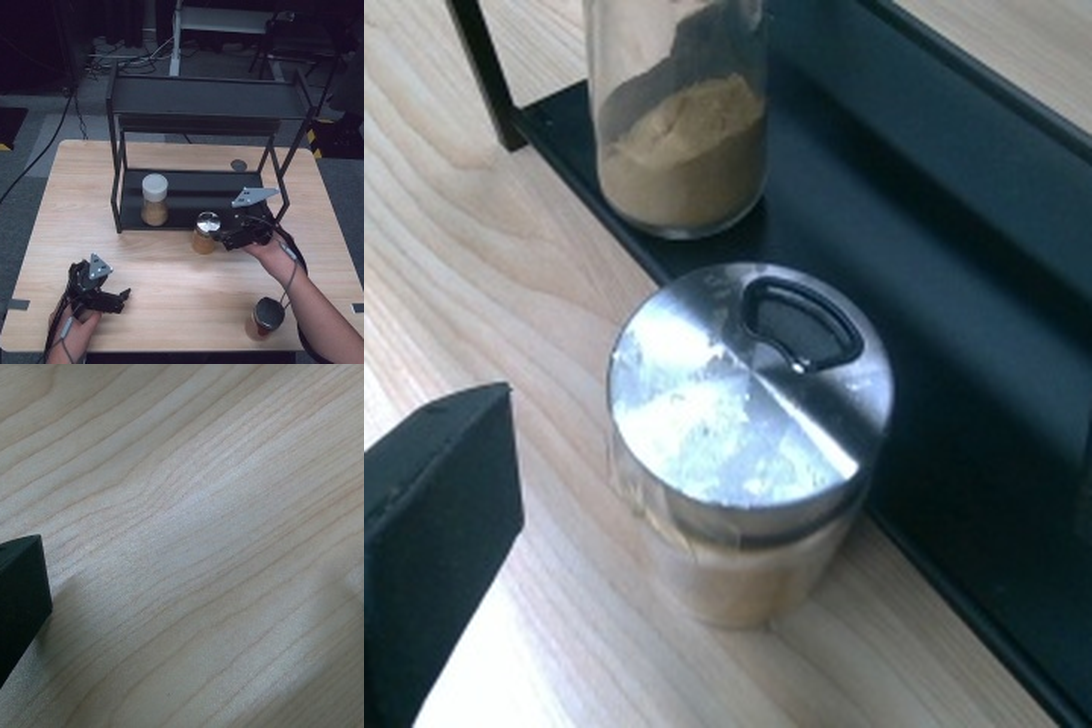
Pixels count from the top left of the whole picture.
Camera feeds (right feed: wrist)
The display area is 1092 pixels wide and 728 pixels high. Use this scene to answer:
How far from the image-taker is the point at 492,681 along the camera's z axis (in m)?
0.198

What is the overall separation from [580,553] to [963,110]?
0.878 ft

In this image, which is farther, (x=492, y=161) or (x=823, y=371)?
(x=492, y=161)

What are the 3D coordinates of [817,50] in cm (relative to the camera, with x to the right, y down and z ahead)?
(4.7, -16.4, 34.4)

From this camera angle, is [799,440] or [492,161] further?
[492,161]

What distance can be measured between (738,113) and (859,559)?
0.159m

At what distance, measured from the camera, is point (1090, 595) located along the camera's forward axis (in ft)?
0.658

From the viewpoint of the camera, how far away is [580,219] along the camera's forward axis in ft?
0.975

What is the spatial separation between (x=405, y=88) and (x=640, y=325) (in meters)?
0.288

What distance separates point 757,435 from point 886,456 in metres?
0.113

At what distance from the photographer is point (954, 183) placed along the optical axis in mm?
292

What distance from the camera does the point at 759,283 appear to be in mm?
140

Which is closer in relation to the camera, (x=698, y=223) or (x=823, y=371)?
(x=823, y=371)

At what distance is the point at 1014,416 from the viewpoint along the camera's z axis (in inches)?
9.17

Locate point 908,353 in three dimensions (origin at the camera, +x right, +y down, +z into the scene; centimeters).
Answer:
(6.8, -0.4, 24.6)

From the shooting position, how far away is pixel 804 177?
0.960 ft

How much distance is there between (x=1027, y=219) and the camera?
0.281 meters
